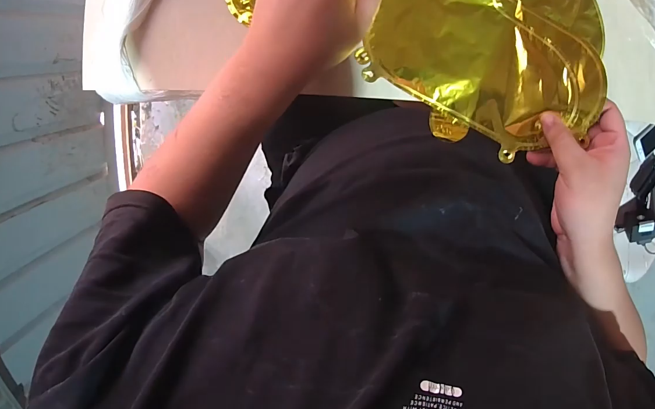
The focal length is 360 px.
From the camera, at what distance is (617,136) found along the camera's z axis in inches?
9.40

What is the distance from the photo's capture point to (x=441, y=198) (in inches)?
11.62

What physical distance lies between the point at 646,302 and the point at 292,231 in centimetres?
174.4

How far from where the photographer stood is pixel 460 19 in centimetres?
28.7

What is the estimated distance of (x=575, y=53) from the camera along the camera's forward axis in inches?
10.04

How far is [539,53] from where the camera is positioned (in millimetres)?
275

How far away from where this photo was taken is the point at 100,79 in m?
0.37

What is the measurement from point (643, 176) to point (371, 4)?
31.00 inches

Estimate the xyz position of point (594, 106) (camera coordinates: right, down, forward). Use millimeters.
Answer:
(250, -79, 257)

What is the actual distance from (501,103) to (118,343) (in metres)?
0.36

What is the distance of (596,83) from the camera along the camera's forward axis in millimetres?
250

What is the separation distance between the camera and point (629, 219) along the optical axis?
2.050 feet

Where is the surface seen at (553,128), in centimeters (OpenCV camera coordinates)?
(20.2, -6.0, 26.9)

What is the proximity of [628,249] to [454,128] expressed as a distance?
2.386 ft

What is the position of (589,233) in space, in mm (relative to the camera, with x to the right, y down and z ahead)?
(231, 38, 257)

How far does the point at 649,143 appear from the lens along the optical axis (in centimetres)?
79.0

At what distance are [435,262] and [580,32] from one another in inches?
10.70
